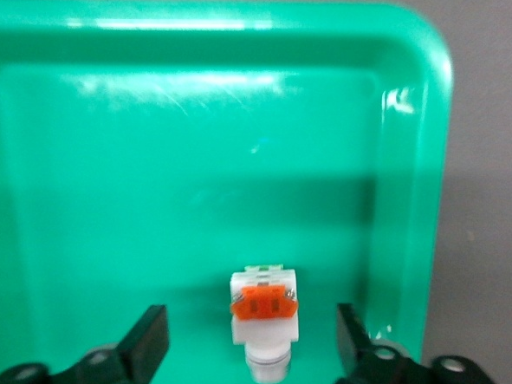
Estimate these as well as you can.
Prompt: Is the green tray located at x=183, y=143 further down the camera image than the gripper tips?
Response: No.

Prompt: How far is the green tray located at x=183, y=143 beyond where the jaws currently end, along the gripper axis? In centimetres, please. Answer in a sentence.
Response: The approach-axis offset between the TCP and the green tray is 3.4 centimeters.

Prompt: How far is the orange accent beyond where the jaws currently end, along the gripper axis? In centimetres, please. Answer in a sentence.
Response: The approach-axis offset between the TCP and the orange accent is 1.8 centimeters.

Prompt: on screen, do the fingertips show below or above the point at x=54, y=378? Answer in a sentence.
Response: The fingertips appear above the point at x=54, y=378 in the picture.

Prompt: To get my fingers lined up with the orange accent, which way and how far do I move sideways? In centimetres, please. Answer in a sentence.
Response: Laterally, the orange accent lies away from the gripper tips by 0.5 centimeters right.

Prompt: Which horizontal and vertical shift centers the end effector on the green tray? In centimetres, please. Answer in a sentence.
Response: Aiming the tool tip at the green tray without moving forward requires 4.1 centimeters left and 9.3 centimeters up.

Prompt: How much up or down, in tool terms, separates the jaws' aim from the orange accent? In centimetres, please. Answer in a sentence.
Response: In the gripper's frame, the orange accent sits relative to its pointing line, up or down, at 0.7 centimeters up.

